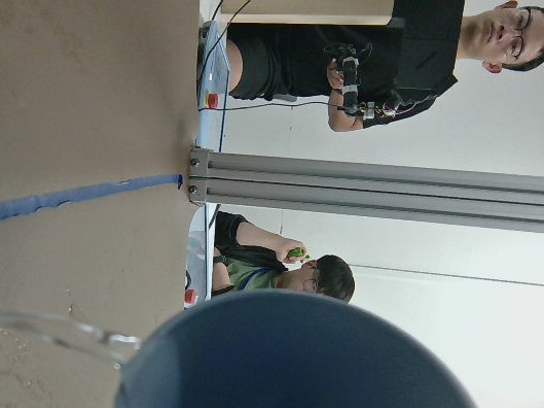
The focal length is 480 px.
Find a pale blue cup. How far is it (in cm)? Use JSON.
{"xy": [305, 402], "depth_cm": 16.4}
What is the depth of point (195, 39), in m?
0.57
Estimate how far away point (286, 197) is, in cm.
56.2
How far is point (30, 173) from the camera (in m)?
0.26
